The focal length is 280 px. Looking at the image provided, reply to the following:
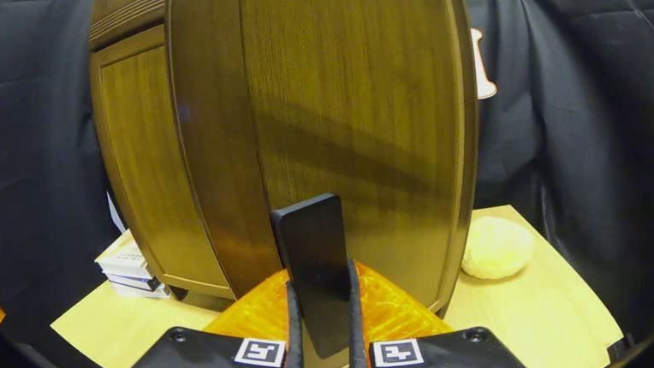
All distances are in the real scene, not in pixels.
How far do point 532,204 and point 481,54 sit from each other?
2.214ft

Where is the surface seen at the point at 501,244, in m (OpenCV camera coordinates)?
(0.348, 0.150, 0.468)

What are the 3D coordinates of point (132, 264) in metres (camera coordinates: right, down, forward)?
(-0.408, 0.211, 0.457)

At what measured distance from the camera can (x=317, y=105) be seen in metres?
0.149

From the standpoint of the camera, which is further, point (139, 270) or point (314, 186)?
point (139, 270)

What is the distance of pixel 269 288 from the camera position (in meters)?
0.127

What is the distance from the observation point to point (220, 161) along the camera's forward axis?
0.412 ft

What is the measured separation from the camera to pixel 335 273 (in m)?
0.140

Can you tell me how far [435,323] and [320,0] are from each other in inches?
7.64

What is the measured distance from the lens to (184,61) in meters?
0.097

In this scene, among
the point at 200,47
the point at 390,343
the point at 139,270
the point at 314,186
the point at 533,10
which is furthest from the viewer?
the point at 533,10

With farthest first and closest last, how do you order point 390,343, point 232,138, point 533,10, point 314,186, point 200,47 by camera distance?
1. point 533,10
2. point 314,186
3. point 232,138
4. point 200,47
5. point 390,343

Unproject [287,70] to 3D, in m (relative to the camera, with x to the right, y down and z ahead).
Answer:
(-0.022, -0.068, 0.134)

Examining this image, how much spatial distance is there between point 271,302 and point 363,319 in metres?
0.042

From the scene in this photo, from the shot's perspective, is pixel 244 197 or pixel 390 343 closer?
pixel 390 343

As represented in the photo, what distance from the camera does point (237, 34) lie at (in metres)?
0.111

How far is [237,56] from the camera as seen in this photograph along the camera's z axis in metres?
0.115

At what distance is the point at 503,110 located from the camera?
2.654 ft

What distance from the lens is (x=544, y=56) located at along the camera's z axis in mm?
631

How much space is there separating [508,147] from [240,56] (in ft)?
3.309

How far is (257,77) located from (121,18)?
35.7 cm

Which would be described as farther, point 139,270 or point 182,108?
point 139,270

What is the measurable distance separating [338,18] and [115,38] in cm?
36.6
